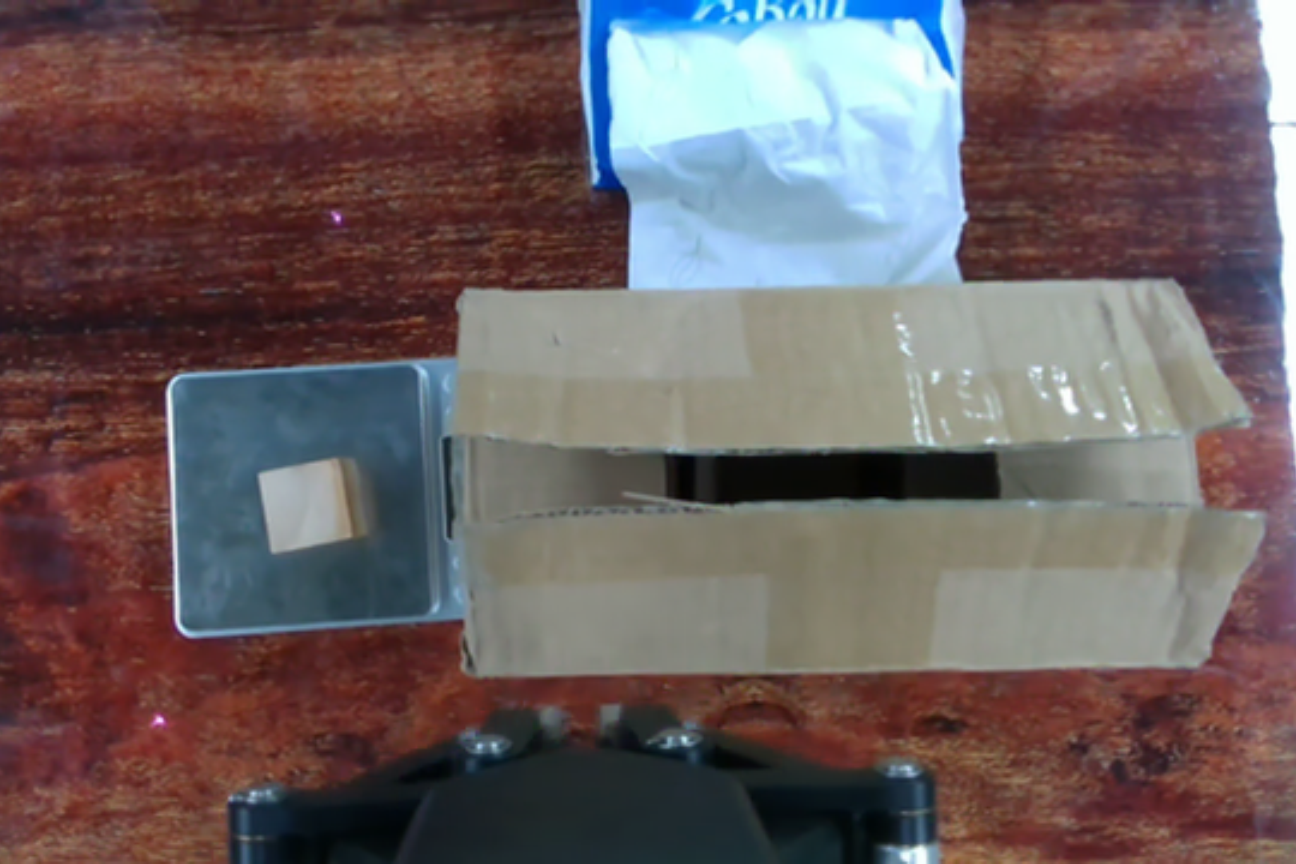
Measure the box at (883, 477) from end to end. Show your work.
Real size ≈ 21.3 cm
Edge pixels: (453, 484), (1195, 473)
Size in pixels = √((1195 - 453)² + (484 - 473)²) = 742 px
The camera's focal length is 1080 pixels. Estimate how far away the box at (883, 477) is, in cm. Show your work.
Distance from the camera = focal length × real size / size in pixels = 1080 × 21.3 / 742 = 31.0 cm
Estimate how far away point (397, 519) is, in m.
0.44
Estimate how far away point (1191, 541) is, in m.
0.29
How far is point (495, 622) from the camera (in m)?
0.30
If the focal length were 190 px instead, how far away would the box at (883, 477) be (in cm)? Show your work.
Distance from the camera = focal length × real size / size in pixels = 190 × 21.3 / 742 = 5.5 cm
